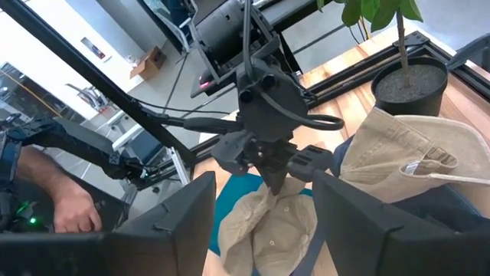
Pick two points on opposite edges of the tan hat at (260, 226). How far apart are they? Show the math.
True span ≈ 15.7 cm
Edge pixels: (220, 226), (315, 226)
Span in pixels = 315 − 220 = 95 px
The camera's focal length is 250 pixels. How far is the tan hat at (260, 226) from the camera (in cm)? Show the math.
Distance = focal length × true span / span in pixels = 250 × 15.7 / 95 = 41.3 cm
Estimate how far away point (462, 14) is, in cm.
175.1
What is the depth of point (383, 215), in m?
0.07
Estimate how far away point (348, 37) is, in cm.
236.4
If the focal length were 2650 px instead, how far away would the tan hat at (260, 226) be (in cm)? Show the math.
Distance = focal length × true span / span in pixels = 2650 × 15.7 / 95 = 437.9 cm
